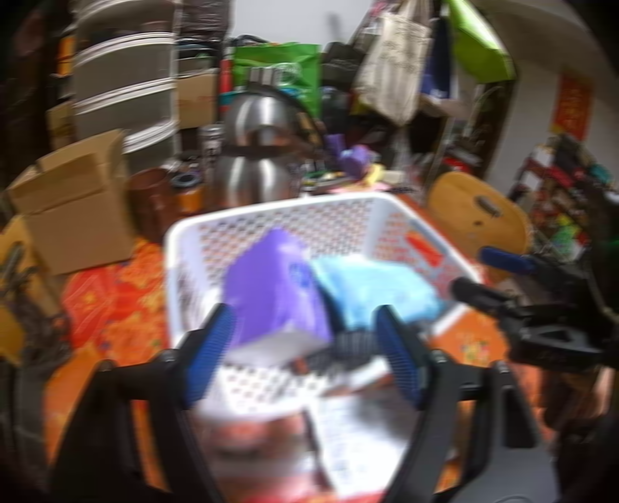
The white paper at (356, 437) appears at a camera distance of one hundred sixty-six millimetres.
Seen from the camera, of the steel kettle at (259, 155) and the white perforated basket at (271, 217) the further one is the steel kettle.
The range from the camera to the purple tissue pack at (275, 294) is one hundred ninety-five millimetres.
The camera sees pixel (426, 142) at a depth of eight hundred seventeen millimetres.
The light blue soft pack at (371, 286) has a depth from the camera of two hundred eleven millimetres.
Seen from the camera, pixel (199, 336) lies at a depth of eighty-nine millimetres.
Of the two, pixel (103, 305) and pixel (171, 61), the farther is pixel (171, 61).
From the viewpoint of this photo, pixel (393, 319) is one hundred two millimetres away.
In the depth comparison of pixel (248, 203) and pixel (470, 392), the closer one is pixel (470, 392).
